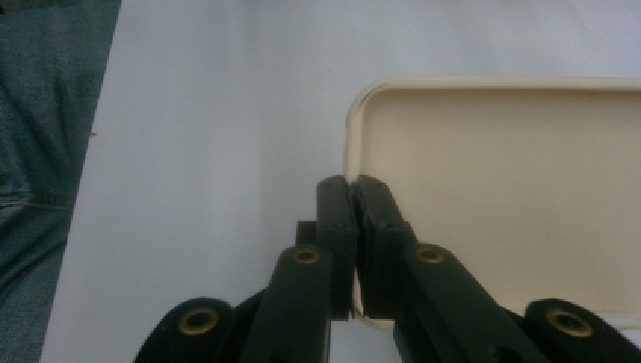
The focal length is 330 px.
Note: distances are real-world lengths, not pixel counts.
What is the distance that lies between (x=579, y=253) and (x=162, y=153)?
20.2 cm

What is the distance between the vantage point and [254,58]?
0.223 metres

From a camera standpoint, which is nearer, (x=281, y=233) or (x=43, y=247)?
(x=281, y=233)

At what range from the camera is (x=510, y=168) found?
0.117 meters

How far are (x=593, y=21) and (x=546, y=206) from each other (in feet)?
0.891

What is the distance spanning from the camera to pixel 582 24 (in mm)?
282

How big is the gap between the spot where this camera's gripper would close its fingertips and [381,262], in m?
0.040

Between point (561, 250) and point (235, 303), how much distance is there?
5.57 inches

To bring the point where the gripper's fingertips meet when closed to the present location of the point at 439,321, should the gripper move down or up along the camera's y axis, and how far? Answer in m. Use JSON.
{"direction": "down", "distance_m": 0.016}

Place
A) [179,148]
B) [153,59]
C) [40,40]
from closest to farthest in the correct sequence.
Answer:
[179,148]
[153,59]
[40,40]

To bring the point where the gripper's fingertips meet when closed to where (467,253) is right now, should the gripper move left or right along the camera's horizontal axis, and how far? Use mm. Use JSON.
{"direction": "right", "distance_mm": 44}

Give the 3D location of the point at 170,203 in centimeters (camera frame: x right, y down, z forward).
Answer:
(-8.1, 1.2, 17.7)

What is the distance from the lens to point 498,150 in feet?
0.380

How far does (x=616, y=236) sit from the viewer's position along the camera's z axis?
122 mm

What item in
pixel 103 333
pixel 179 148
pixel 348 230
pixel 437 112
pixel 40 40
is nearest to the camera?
pixel 348 230

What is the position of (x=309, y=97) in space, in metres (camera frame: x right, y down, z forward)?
(-0.007, -0.055, 0.216)

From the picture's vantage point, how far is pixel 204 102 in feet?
0.670

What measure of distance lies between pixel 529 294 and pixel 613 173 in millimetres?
54

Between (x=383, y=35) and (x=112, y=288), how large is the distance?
23.6 centimetres

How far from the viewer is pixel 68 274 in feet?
0.515

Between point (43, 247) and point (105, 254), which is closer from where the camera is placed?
point (105, 254)

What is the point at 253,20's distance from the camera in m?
0.236

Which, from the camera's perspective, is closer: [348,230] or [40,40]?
[348,230]

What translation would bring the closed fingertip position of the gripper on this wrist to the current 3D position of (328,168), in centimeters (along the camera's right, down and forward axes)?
(-0.3, -1.4, 8.5)

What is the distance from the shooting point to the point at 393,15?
0.842 ft

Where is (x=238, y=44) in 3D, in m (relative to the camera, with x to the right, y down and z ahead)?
(-0.056, -0.094, 0.226)

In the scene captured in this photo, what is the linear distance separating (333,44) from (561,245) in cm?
18.7
